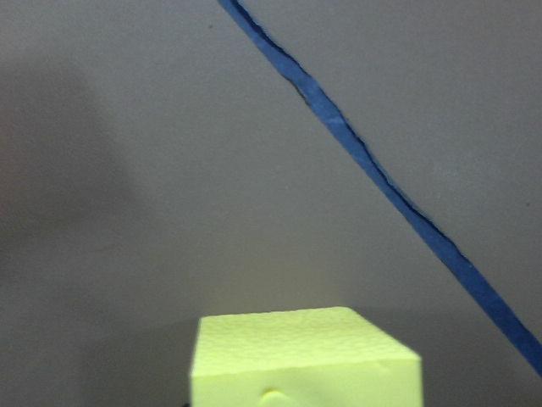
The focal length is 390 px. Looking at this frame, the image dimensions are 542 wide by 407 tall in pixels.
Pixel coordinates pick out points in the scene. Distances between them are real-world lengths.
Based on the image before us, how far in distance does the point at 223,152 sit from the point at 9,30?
9.4 cm

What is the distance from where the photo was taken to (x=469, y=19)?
6.87 inches

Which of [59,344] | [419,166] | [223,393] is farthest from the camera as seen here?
[419,166]

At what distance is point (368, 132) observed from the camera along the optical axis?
0.167 metres

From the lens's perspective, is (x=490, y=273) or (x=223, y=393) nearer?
(x=223, y=393)

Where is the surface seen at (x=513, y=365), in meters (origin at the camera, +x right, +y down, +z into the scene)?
(0.105, 0.070, 0.170)

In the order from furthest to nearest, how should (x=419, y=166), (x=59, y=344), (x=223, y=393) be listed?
(x=419, y=166), (x=59, y=344), (x=223, y=393)

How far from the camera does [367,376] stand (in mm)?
102

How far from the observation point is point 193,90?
15.9cm

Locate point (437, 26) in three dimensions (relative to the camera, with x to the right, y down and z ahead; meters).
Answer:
(0.073, -0.079, 0.173)

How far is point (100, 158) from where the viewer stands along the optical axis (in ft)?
0.502

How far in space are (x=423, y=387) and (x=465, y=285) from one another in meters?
0.046

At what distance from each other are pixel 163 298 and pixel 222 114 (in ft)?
0.251

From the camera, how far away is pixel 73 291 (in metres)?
0.150

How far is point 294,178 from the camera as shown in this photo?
6.38 inches

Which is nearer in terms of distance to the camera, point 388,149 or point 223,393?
point 223,393

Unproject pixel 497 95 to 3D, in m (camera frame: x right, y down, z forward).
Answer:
(0.100, -0.049, 0.174)

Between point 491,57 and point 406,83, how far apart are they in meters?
0.042

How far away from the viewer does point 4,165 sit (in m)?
0.148

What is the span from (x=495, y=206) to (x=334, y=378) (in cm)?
11.7

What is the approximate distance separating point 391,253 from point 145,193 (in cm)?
10.4

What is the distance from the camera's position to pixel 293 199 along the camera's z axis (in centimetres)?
16.2

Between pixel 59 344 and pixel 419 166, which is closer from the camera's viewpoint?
pixel 59 344
